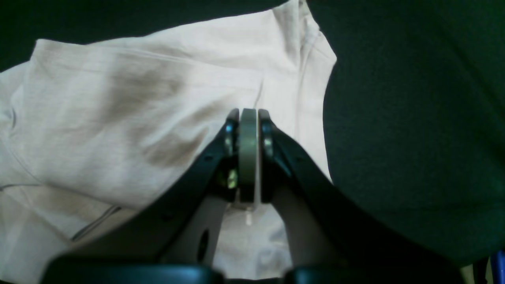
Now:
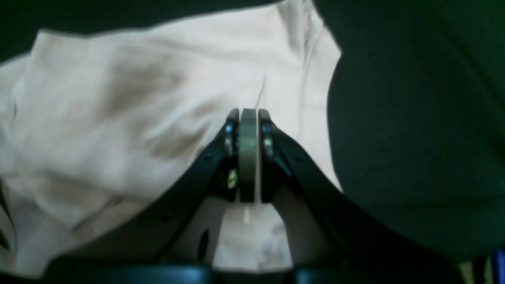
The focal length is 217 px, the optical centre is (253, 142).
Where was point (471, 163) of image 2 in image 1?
[469, 165]
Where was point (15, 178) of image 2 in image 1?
[15, 188]
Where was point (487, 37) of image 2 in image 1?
[483, 39]
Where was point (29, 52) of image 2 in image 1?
[28, 61]
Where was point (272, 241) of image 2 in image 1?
[269, 248]
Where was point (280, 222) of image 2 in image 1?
[279, 226]
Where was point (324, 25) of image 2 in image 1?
[320, 30]
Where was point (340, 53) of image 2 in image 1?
[335, 57]
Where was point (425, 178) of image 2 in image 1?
[423, 182]
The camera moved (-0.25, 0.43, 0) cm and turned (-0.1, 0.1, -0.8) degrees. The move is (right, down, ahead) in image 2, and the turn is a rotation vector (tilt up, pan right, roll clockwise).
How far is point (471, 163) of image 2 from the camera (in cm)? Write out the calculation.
Match in image 1: (469, 165)
Lens distortion: small
With the camera's turn undone = (469, 165) rotated by (0.1, -0.1, 0.8) degrees = (468, 168)
Shift in y = 168 - 163 = 5 px, too small to triangulate
Estimated depth ≈ 17.3 cm
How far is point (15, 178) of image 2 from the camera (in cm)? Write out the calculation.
Match in image 1: (15, 188)
Lens distortion: small
With the camera's turn undone = (15, 188) rotated by (0.1, -0.1, 0.8) degrees = (14, 184)
Shift in y = 184 - 178 = 6 px, too small to triangulate
Estimated depth ≈ 16.3 cm
